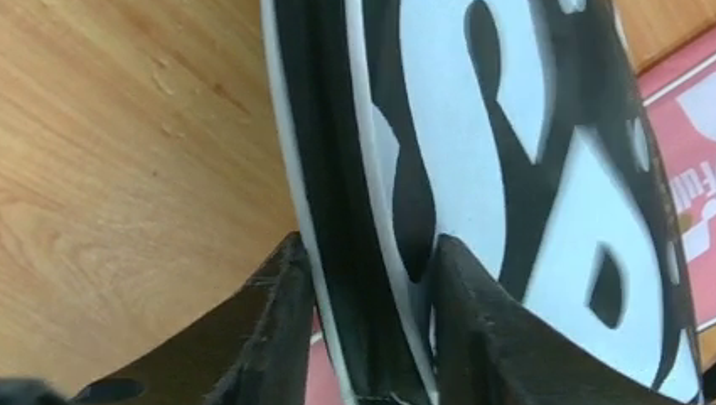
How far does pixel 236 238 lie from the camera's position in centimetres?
30.7

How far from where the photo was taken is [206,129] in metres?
0.284

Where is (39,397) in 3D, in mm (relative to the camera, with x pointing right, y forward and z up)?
(-15, 34, -9)

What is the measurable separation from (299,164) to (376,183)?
1.5 centimetres

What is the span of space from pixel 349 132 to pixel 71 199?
175 mm

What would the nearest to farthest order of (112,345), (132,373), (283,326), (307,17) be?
1. (132,373)
2. (283,326)
3. (307,17)
4. (112,345)

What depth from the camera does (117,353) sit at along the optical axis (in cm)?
30.3

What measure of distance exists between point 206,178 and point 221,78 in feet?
0.133

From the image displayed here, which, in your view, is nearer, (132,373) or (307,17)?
(132,373)

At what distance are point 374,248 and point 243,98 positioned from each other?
16.6 centimetres

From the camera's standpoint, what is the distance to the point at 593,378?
3.11 inches

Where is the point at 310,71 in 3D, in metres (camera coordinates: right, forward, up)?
(-0.009, 0.132, 0.024)

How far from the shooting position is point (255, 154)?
297mm

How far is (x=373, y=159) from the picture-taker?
135 millimetres

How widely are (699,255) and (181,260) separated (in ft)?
0.931

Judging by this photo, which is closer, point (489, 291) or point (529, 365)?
point (529, 365)

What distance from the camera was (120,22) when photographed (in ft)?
0.844

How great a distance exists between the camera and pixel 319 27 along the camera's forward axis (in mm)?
132

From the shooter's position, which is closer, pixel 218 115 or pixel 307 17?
pixel 307 17

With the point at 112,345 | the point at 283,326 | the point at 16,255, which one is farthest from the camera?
the point at 112,345

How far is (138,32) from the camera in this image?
261mm

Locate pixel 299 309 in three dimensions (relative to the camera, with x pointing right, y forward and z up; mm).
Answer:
(-9, 114, -16)

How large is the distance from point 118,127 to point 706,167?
29.9cm
